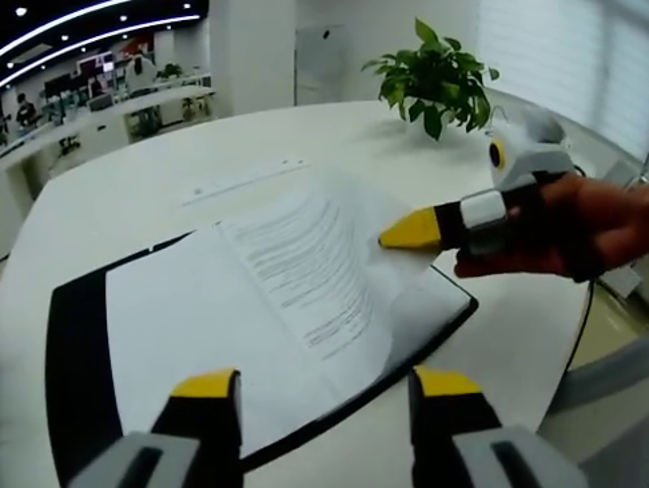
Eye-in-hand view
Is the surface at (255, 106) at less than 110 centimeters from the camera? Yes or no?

no

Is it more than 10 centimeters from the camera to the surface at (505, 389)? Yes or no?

yes

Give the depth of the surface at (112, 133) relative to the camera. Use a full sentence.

Relative to the camera, the surface at (112, 133) sits at a depth of 157.5 centimeters.

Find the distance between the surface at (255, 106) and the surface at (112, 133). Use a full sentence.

A straight line from the surface at (255, 106) to the surface at (112, 133) would be 150.5 centimeters long.

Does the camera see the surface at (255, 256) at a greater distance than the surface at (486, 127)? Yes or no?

no

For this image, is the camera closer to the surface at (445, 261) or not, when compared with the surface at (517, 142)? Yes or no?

no

